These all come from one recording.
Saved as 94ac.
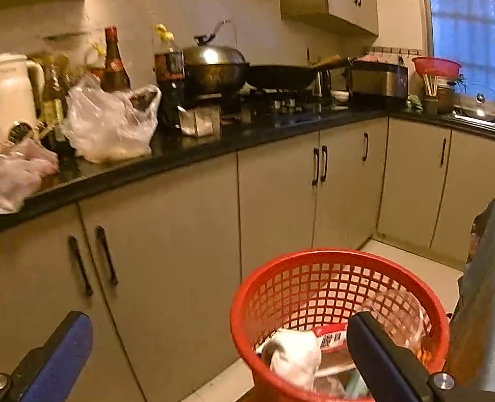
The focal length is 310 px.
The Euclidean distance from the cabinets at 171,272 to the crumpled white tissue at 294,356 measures 0.499 metres.
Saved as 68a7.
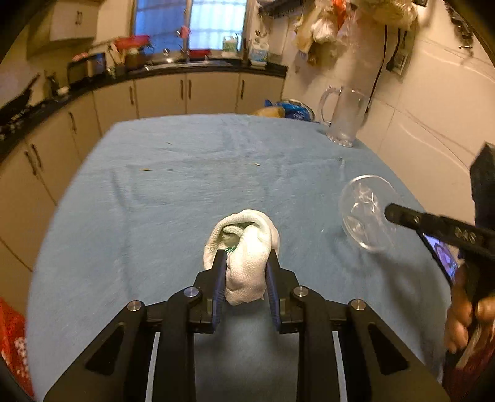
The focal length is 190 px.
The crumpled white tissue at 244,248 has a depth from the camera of 0.112 metres.
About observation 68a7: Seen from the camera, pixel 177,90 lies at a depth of 1.066 metres.
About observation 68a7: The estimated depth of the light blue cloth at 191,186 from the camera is 0.241 metres.
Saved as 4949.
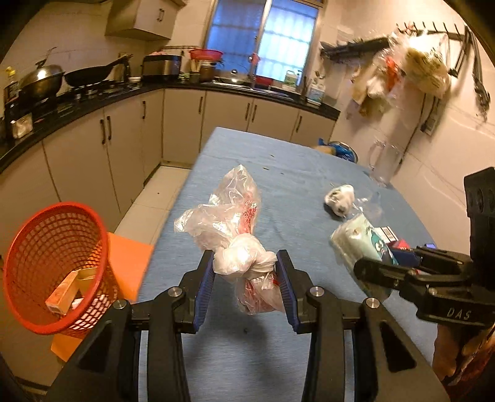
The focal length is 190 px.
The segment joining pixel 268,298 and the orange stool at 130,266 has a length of 0.358 metres.
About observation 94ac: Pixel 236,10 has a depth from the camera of 1.284 metres.
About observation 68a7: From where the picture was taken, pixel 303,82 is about 0.954 metres away.
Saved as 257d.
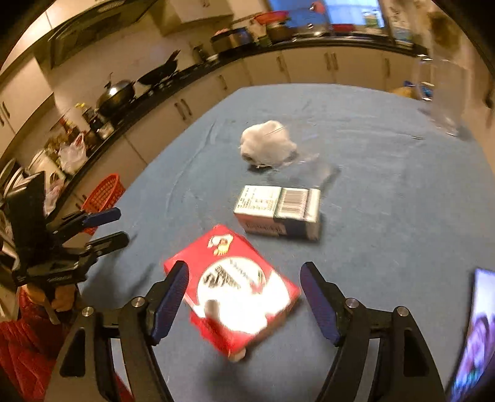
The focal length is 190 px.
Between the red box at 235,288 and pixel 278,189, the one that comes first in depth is the red box at 235,288.
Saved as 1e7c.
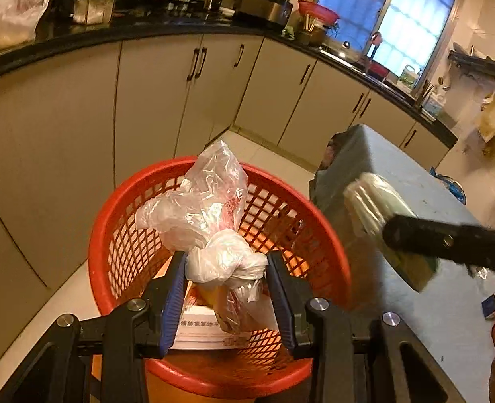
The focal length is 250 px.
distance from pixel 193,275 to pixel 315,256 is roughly 0.162 metres
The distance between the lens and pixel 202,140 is 1.334 metres.
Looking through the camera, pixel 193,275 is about 0.100 metres away.
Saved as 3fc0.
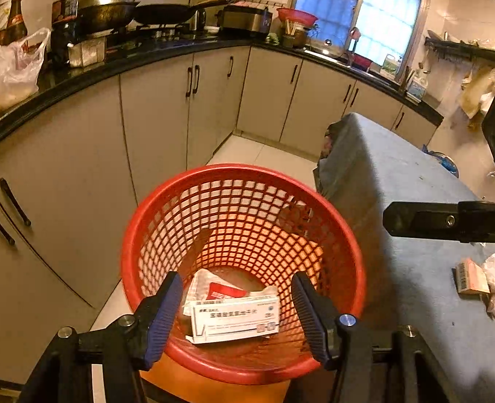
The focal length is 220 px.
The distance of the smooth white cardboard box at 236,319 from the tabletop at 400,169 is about 0.404 metres.
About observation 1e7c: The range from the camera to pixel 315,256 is 0.232 metres.
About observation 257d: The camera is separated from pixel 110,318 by 0.062 metres.
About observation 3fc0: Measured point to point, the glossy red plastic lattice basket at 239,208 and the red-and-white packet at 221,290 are 0.115 metres apart.
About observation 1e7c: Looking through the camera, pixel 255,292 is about 0.111 metres away.
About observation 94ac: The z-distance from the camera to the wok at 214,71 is 0.905 metres.
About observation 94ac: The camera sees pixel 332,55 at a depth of 1.984 metres.
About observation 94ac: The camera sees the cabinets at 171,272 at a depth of 0.684 metres.
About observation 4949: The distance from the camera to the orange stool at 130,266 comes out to 0.339 metres.
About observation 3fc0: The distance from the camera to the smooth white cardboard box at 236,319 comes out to 0.247 metres.
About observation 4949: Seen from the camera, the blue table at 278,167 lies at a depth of 0.437 metres.
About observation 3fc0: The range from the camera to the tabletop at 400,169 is 0.370 metres.
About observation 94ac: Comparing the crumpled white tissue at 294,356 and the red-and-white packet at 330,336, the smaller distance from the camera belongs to the crumpled white tissue.
